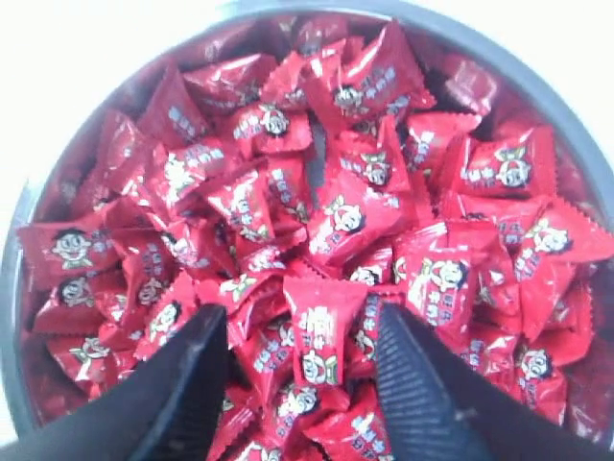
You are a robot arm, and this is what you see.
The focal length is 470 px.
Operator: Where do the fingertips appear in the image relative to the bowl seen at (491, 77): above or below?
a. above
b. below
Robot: b
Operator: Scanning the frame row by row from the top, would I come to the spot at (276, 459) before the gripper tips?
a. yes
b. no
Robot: b
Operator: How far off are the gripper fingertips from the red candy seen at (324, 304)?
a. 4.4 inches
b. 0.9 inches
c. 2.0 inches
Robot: c
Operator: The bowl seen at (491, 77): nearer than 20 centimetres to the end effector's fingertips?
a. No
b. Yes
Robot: b
